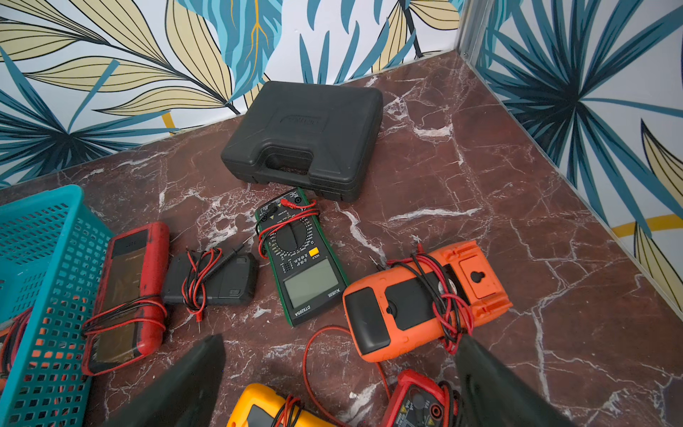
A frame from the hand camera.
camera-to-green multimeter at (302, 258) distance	31.8 centimeters
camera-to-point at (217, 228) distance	40.2 centimeters
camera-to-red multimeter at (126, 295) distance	32.5 centimeters
